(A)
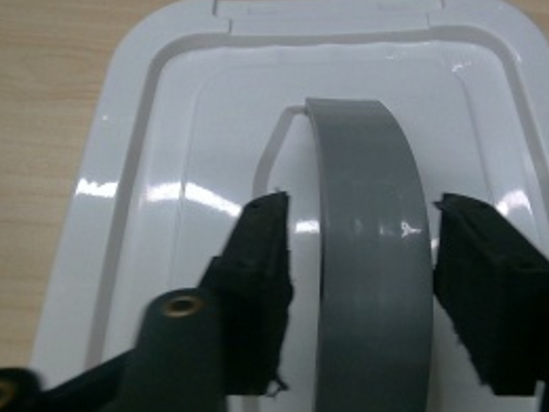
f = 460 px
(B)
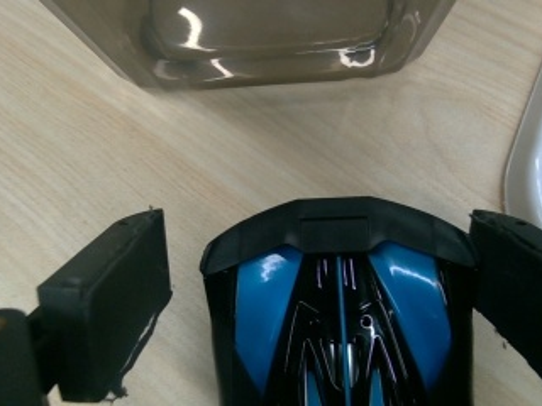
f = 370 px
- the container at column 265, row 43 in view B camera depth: 14.5 cm
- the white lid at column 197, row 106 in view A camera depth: 17.3 cm
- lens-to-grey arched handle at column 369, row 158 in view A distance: 10.8 cm
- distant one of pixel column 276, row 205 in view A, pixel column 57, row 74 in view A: pixel column 57, row 74 in view A
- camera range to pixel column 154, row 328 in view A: 6.6 cm
